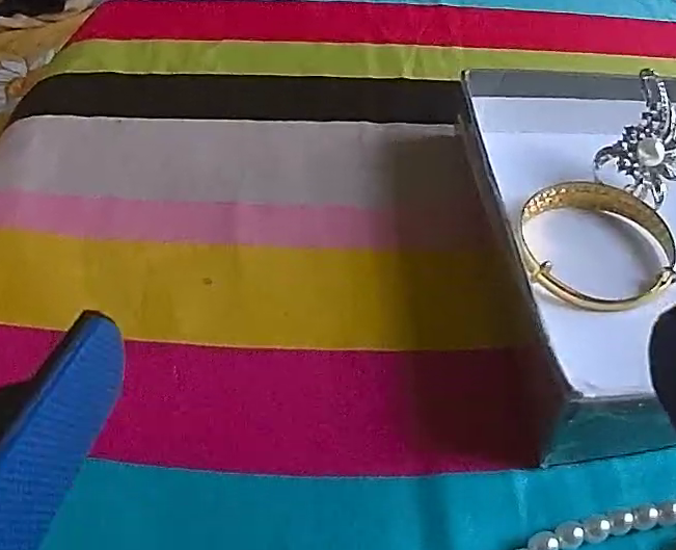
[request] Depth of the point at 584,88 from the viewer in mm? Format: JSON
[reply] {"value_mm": 266}
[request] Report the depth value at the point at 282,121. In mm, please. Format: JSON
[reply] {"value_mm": 288}
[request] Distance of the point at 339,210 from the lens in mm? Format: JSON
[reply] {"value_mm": 242}
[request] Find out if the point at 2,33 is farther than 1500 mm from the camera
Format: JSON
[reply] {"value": false}
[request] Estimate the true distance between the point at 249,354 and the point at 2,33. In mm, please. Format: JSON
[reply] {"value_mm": 746}
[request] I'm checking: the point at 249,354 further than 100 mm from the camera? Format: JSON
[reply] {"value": true}
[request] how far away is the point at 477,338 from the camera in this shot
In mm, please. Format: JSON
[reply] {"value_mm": 199}
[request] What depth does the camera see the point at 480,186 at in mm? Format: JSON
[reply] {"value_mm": 218}
